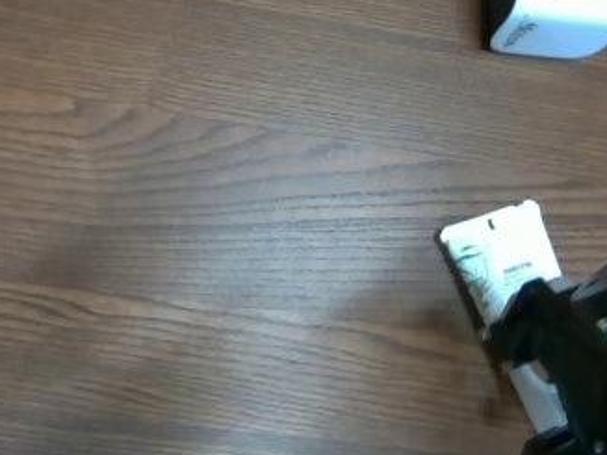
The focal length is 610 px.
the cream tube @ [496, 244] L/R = right
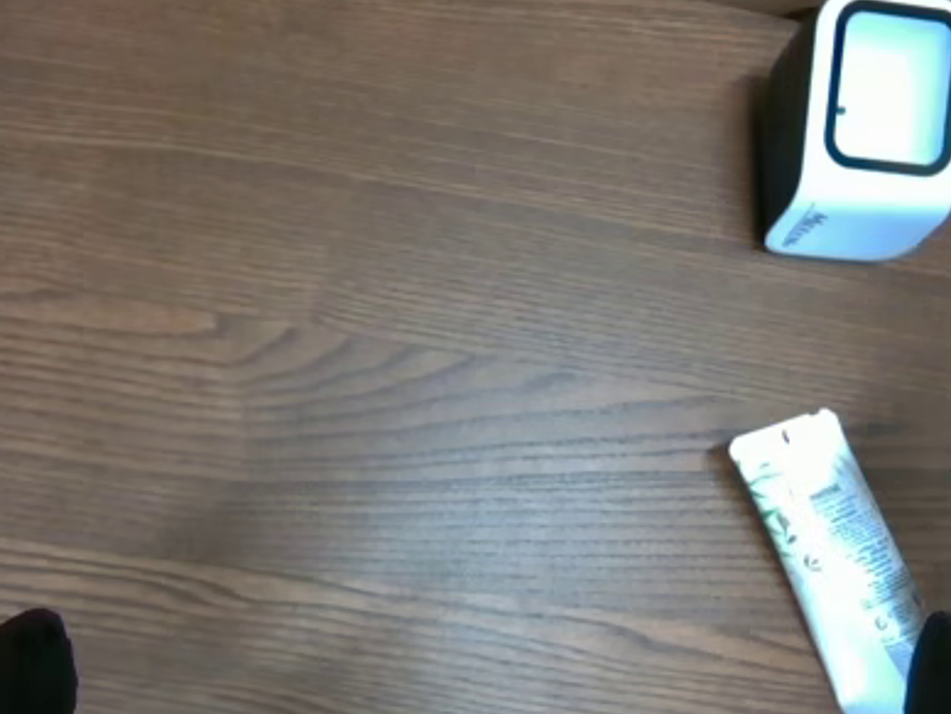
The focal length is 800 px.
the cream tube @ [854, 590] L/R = right
